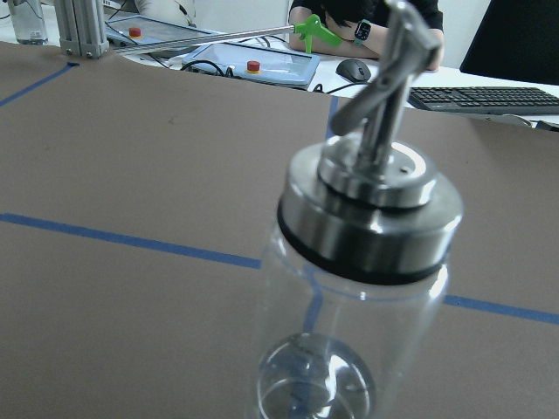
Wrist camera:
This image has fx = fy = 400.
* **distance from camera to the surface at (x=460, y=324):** 29 centimetres.
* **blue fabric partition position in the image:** No blue fabric partition visible.
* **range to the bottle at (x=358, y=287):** 11 centimetres.
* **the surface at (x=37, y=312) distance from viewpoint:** 26 centimetres.
